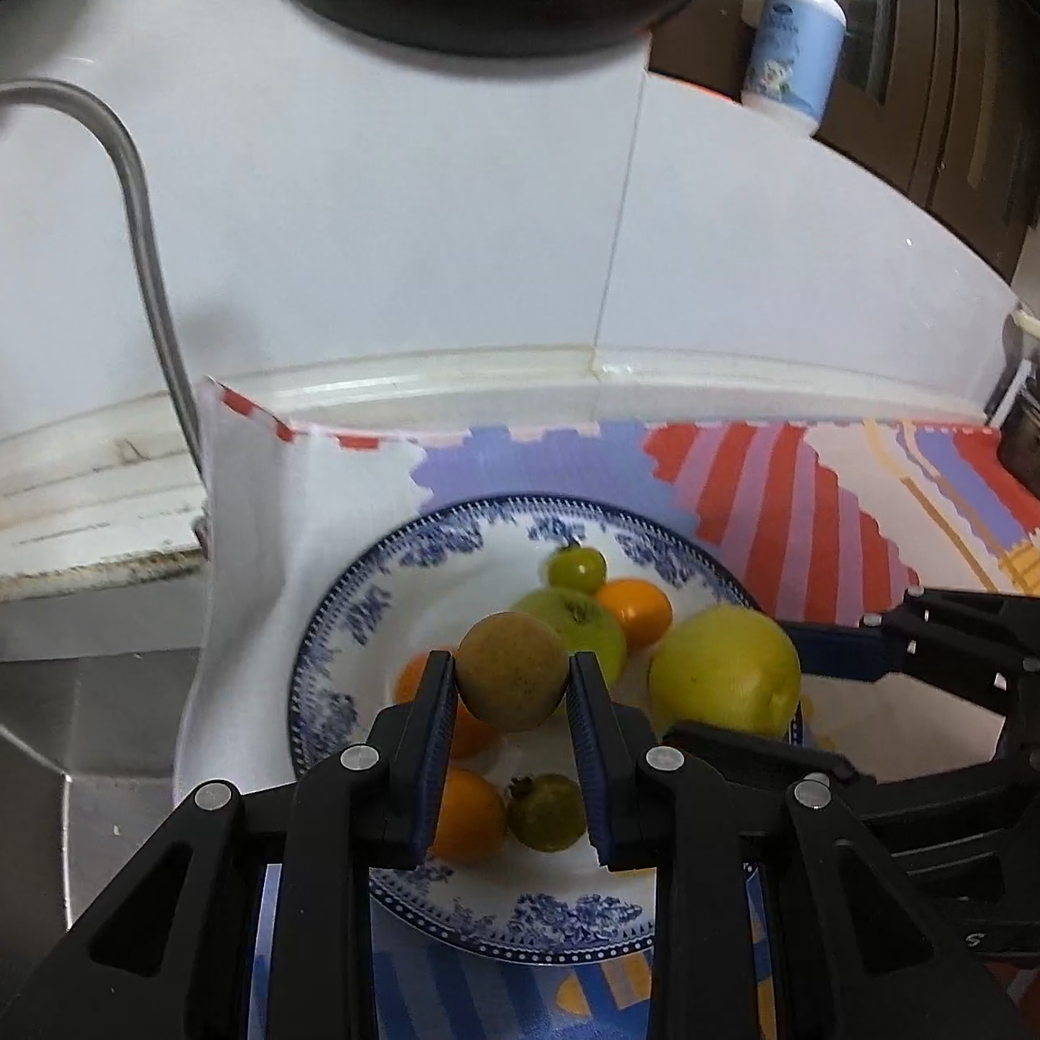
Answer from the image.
(1) Is the breadth of the small brownish-green fruit near (509, 663) smaller than 5 cm? Reply YES or NO.
Solution: YES.
(2) Camera distance of the blue-and-white plate? I need it in centimeters. Roughly is fine. Answer in a sentence.
Solution: That's 24 cm.
(3) In this picture, how far from the camera is the small brownish-green fruit near (509, 663)? I need it in centimeters. Roughly is fine. Tell me briefly.
Solution: Somewhere near 10 cm.
